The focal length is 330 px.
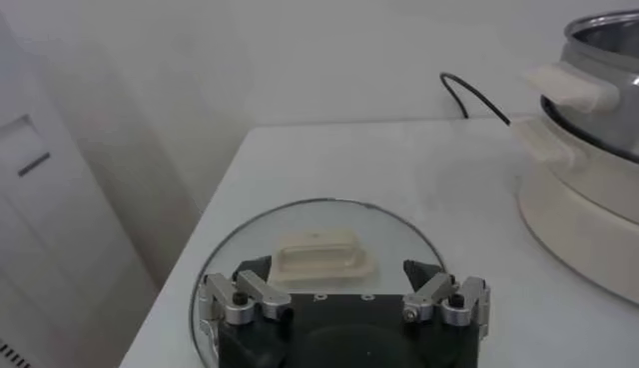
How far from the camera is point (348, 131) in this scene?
26.02 inches

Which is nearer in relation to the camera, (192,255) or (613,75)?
(613,75)

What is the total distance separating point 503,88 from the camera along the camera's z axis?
642 mm

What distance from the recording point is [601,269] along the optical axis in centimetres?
32.4

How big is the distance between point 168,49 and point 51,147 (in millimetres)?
262

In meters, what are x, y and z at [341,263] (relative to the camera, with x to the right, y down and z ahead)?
(0.022, 0.082, 0.345)

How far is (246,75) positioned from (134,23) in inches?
8.41

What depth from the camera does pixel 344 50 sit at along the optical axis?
61.0cm

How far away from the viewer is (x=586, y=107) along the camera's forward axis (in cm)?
28.0

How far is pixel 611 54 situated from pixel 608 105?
4.2 cm

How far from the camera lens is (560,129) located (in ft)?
1.070

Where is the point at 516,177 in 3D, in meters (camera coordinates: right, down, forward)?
(0.300, -0.012, 0.501)

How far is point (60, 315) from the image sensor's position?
55.5 cm

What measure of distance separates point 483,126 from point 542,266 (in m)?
0.353

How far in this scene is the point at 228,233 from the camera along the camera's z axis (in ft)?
1.448

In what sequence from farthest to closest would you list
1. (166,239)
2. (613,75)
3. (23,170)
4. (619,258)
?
(166,239), (23,170), (619,258), (613,75)

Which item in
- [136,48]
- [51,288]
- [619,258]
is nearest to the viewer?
[619,258]

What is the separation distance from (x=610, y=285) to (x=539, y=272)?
59 millimetres

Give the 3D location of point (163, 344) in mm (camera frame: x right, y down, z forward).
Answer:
(-157, 157, 323)

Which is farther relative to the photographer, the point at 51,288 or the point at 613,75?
the point at 51,288

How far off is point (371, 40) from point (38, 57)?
636 millimetres

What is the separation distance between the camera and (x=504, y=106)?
0.665 meters

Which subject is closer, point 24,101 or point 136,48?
point 24,101
